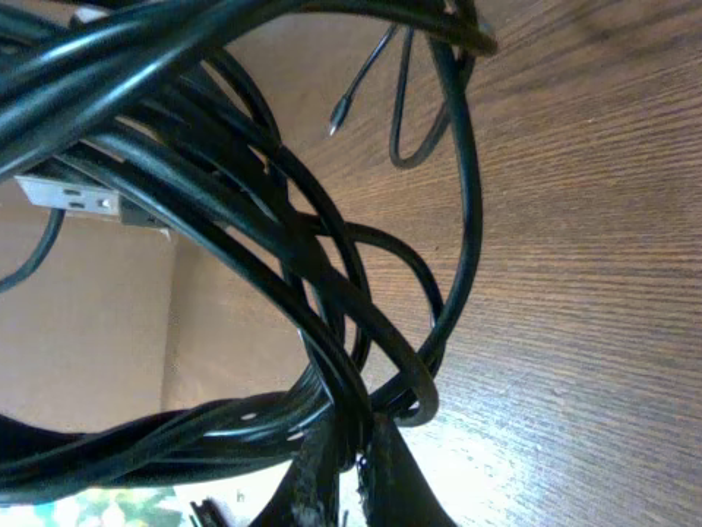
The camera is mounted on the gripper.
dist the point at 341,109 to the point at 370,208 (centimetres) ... 8.1
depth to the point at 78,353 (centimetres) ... 77.8
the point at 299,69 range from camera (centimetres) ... 41.6
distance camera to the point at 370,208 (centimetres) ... 28.7
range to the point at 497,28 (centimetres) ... 20.8
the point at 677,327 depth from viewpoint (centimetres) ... 13.3
